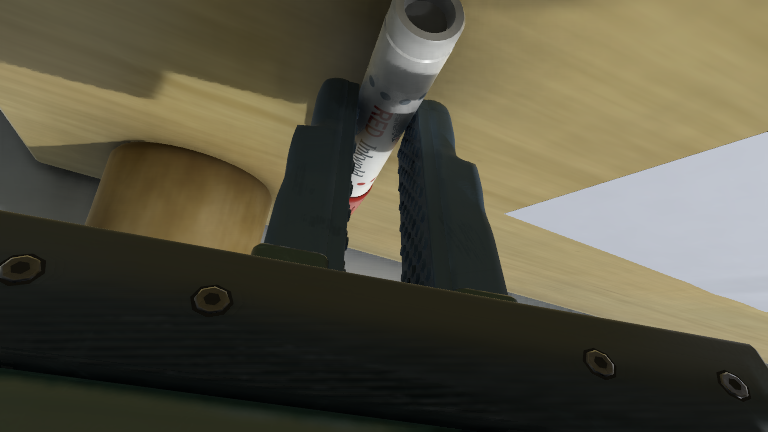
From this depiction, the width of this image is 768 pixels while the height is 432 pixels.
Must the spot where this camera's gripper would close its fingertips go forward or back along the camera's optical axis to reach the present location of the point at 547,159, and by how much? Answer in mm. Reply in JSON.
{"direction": "forward", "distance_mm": 37}

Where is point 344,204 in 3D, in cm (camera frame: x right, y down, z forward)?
(-0.8, -0.2, 10.0)

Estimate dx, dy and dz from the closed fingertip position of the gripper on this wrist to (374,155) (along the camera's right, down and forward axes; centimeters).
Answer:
(-0.2, 1.0, 0.7)

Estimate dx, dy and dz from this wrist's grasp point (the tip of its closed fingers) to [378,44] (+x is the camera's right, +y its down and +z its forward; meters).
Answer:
(0.000, -0.010, -0.036)

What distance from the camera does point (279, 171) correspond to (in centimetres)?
24.9

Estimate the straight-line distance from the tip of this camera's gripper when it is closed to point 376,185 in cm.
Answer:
9.4

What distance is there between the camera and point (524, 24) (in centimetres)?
12.3

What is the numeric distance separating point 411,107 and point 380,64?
0.65 inches

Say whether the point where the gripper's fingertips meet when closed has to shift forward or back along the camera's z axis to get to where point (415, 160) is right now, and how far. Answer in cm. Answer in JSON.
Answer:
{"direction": "back", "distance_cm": 2.2}

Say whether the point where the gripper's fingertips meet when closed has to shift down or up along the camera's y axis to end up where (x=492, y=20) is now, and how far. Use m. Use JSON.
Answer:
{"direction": "up", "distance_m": 0.019}

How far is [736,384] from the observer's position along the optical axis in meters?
0.07

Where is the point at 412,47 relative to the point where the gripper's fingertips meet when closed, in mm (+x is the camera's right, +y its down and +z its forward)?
(7, -6, -46)

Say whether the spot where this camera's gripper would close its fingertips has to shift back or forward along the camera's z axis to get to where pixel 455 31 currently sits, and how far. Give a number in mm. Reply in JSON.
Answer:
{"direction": "back", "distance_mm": 46}

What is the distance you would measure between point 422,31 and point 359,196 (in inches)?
4.03

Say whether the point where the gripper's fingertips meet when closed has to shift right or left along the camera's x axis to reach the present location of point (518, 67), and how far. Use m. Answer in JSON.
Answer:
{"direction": "right", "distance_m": 0.038}

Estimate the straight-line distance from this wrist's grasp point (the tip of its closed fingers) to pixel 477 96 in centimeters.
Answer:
3.2

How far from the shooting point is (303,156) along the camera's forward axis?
10.8cm

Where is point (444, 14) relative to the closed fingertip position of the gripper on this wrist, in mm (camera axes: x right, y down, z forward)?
(14, -15, -41)

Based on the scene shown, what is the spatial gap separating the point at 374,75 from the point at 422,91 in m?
0.01

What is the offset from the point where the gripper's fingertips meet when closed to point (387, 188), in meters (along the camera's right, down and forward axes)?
(0.003, 0.015, 0.095)
